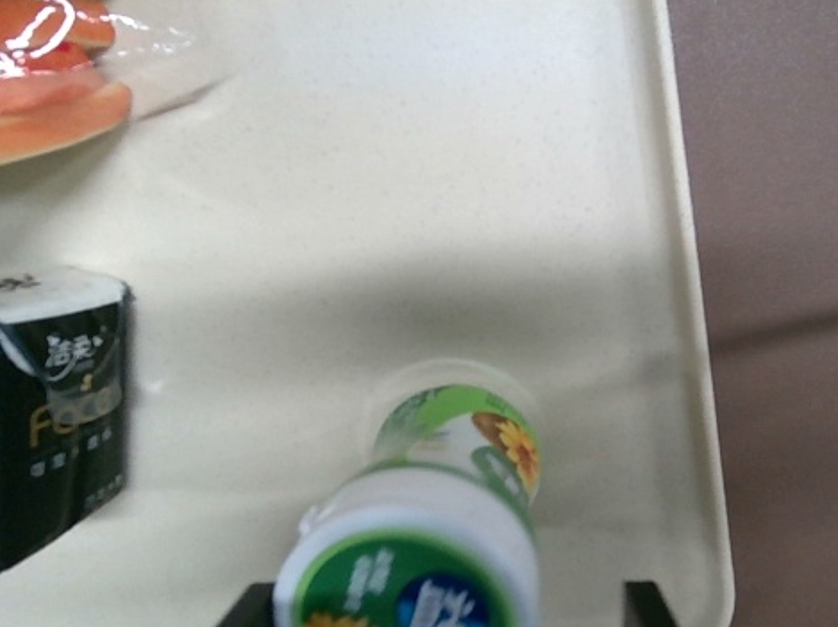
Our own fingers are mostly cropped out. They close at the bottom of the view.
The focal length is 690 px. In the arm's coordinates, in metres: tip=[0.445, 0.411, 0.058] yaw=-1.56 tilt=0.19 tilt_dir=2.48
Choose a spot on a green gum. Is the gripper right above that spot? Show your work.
Green gum: at (419, 583)
Spot straight below the gripper: (459, 598)
Gap right in the picture ≈ -0.004 m
Gap up in the picture ≈ 0.017 m
Picture right, in the arm's axes = (cos(yaw), sin(yaw)) = (cos(-1.56), sin(-1.56)) = (0.011, -1.000)
Picture up, in the arm's axes = (-sin(yaw), cos(yaw)) = (1.000, 0.011)
Move = gap right × picture right + gap up × picture up = -0.004 × (0.011, -1.000) + 0.017 × (1.000, 0.011) = (0.017, 0.004) m
Goal = tip + move = (0.445, 0.411) + (0.017, 0.004) = (0.462, 0.415) m
Length of the move = √(0.017² + 0.004²) = 0.017 m
Lined up (within 0.02 m)? 0.017 < 0.02, so yes
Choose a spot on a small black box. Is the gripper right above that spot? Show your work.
Small black box: at (16, 420)
Spot straight below the gripper: (459, 598)
Gap right in the picture ≈ -0.117 m
Gap up in the picture ≈ 0.034 m
Picture right, in the arm's axes = (cos(yaw), sin(yaw)) = (cos(-1.56), sin(-1.56)) = (0.011, -1.000)
Picture up, in the arm's axes = (-sin(yaw), cos(yaw)) = (1.000, 0.011)
Move = gap right × picture right + gap up × picture up = -0.117 × (0.011, -1.000) + 0.034 × (1.000, 0.011) = (0.033, 0.117) m
Goal = tip + move = (0.445, 0.411) + (0.033, 0.117) = (0.478, 0.528) m
Length of the move = √(0.033² + 0.117²) = 0.122 m
Lined up (within 0.02 m)? 0.122 ≥ 0.02, so no
